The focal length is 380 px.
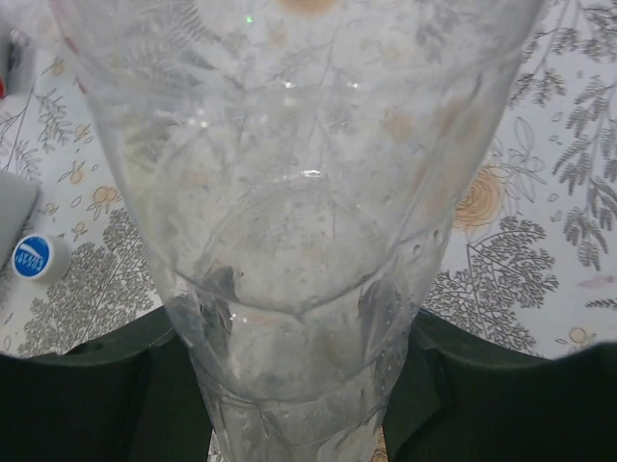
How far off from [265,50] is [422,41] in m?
0.100

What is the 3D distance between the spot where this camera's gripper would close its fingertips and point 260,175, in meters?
0.096

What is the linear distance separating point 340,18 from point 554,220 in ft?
0.583

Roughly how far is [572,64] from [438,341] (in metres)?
0.221

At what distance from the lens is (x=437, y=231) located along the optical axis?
0.210 metres

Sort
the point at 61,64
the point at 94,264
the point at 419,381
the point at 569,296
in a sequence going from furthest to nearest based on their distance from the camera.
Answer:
the point at 61,64 → the point at 94,264 → the point at 569,296 → the point at 419,381

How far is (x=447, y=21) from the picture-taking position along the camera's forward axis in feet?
0.759

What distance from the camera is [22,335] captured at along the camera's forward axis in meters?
0.233

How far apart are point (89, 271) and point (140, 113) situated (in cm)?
11.3

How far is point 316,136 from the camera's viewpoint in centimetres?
22.8

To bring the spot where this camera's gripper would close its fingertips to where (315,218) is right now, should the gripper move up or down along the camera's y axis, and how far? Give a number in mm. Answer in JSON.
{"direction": "up", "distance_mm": 27}

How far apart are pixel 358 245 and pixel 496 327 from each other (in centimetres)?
8.2

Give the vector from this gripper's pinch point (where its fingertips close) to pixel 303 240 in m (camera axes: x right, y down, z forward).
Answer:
(0.003, -0.015, 0.055)

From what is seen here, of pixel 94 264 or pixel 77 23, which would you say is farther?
pixel 77 23

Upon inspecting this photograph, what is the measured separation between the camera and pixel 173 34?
0.865 feet

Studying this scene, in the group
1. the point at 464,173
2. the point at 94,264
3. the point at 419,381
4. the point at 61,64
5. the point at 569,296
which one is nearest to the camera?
the point at 419,381

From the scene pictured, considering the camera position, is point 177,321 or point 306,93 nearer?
point 177,321

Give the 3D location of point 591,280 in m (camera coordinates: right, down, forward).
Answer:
(0.148, 0.024, 0.190)

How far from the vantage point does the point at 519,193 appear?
0.204 metres

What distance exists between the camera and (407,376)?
8.7 cm

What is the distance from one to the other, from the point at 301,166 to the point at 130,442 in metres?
0.177

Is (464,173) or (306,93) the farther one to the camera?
(306,93)

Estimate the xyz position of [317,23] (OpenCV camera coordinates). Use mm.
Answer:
(11, -138, 246)

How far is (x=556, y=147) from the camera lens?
206 mm

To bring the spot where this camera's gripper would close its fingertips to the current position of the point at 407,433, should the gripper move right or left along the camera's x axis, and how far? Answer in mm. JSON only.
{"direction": "right", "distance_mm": 26}

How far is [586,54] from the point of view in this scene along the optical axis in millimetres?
214

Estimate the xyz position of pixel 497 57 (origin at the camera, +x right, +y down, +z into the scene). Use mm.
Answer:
(118, -106, 224)
